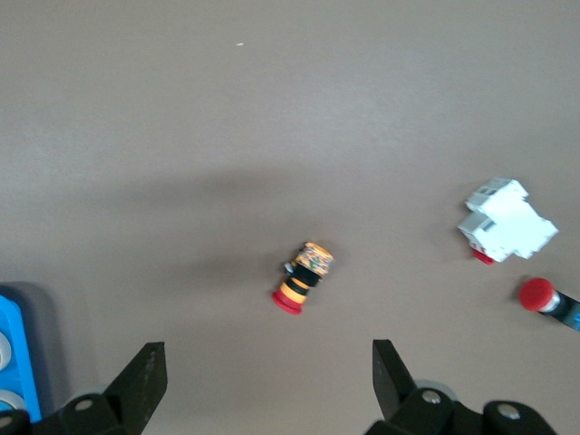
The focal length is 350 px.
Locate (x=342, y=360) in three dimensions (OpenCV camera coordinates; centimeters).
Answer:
(6.0, 17.1, 42.2)

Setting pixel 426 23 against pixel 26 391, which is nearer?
pixel 426 23

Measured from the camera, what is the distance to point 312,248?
1.216ft

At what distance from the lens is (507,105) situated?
0.364 m

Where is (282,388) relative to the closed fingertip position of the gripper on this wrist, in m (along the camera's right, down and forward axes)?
(-0.001, 0.149, 0.266)

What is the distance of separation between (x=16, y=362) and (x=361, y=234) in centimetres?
43.9

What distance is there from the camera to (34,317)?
411mm

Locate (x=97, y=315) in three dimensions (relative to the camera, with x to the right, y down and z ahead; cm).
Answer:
(-23.0, 11.4, 41.1)

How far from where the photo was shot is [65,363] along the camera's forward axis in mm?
423

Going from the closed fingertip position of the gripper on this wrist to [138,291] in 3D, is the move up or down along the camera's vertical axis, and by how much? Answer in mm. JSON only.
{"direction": "down", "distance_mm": 24}

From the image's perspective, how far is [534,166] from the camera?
376 mm

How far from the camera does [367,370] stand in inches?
16.72

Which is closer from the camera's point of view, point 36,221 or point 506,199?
point 506,199

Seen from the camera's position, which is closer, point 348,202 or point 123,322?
point 348,202

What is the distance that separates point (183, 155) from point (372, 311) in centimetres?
27.6

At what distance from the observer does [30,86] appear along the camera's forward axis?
361 millimetres

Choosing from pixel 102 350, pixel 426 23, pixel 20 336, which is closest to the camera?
pixel 426 23

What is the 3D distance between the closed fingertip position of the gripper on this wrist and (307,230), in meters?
0.234

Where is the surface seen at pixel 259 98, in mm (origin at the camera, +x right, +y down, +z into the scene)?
(-34, -125, 363)

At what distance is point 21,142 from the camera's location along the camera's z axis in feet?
1.221

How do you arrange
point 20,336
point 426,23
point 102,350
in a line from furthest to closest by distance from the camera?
point 102,350 > point 20,336 > point 426,23

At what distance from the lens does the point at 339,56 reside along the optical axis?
1.164 ft

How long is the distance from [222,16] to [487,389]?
52.3cm

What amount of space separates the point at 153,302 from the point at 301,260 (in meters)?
0.183

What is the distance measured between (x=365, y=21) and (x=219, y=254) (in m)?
0.288

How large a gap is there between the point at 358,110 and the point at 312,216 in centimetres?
12.2

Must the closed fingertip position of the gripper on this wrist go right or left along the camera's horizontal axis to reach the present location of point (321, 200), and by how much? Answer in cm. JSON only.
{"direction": "right", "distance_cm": 4.3}
